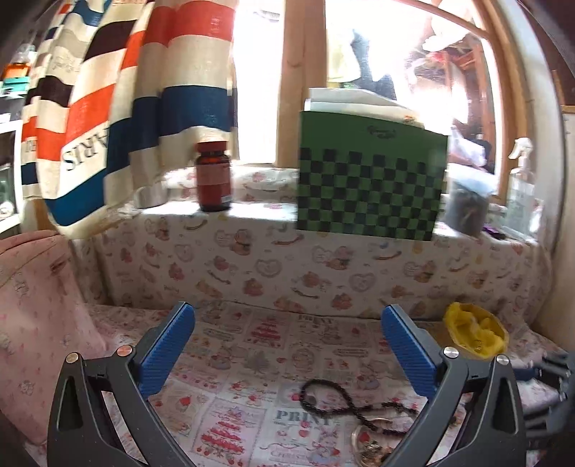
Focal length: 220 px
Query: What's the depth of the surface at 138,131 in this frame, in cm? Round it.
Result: roughly 19 centimetres
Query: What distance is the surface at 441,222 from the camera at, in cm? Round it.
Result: roughly 30 centimetres
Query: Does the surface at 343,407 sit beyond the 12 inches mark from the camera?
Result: no
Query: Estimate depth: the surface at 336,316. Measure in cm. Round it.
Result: roughly 31 centimetres
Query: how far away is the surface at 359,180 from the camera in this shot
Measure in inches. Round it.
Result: roughly 8 inches
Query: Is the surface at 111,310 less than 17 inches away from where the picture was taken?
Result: yes
